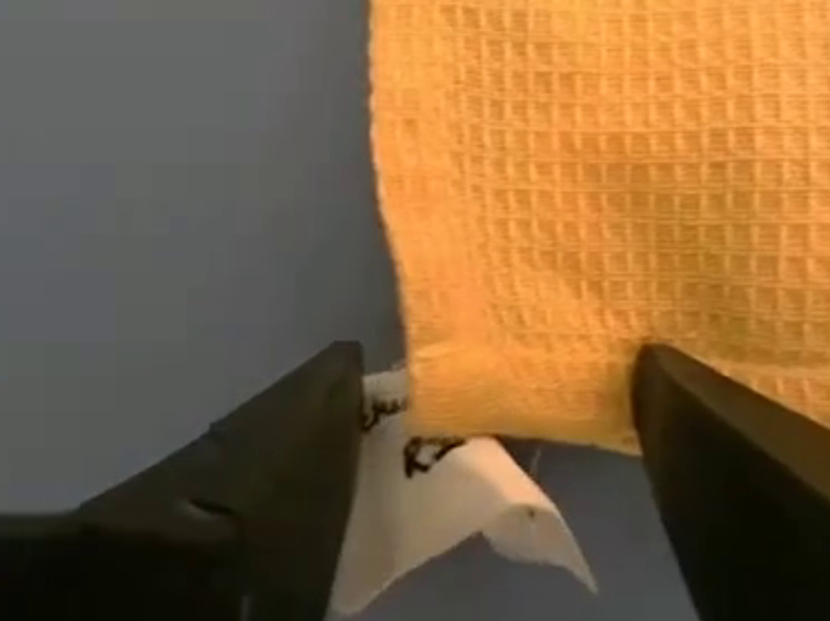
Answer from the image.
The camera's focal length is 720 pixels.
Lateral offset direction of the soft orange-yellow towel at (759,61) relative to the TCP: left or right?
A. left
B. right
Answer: B. right
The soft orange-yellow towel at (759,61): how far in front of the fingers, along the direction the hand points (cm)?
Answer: 1.4 centimeters
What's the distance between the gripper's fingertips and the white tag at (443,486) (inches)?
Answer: 0.8 inches
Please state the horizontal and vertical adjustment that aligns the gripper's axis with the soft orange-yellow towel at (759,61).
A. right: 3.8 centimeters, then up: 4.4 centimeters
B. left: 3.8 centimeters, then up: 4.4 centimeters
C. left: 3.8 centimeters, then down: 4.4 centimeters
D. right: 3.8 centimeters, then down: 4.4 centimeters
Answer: A. right: 3.8 centimeters, then up: 4.4 centimeters
